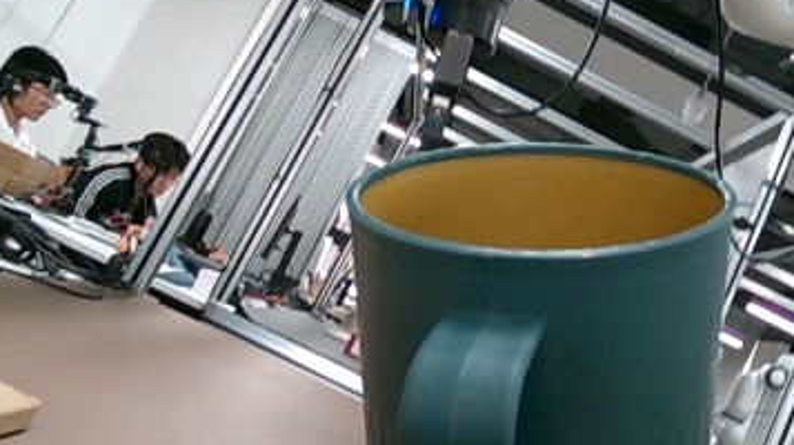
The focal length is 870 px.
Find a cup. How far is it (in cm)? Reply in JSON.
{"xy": [543, 281], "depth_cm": 13.9}
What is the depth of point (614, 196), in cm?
20.3
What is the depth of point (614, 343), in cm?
14.4
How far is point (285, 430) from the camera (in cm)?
91.0
